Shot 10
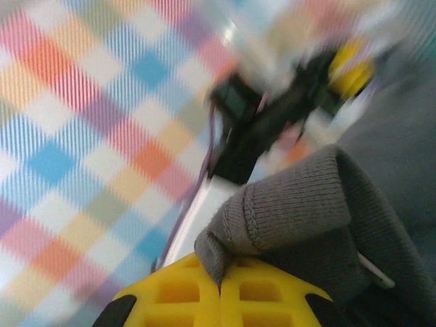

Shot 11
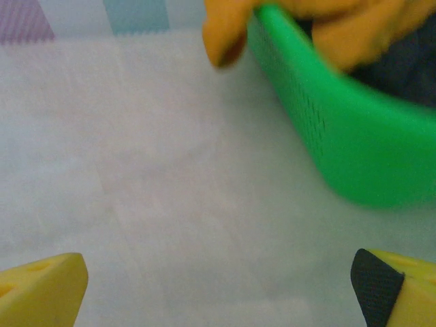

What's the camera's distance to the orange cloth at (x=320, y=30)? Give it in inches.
About 7.1 inches

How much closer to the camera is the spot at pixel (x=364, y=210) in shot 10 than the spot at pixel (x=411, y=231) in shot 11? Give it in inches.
3.4 inches

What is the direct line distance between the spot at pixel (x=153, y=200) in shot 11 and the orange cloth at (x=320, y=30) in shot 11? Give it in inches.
About 6.6 inches

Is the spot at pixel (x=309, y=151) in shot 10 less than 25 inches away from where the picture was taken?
Nope

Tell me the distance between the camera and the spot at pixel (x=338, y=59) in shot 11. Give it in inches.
About 6.9 inches

